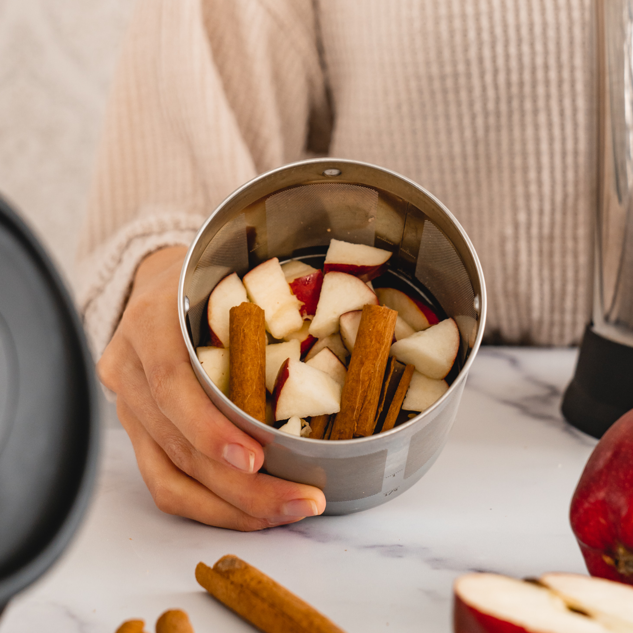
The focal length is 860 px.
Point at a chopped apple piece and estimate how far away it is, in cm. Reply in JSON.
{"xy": [273, 298], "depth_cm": 30.9}
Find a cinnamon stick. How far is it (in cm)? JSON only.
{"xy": [365, 373], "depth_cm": 28.8}
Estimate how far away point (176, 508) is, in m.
0.306
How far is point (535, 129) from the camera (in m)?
0.440
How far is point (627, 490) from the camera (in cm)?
26.2
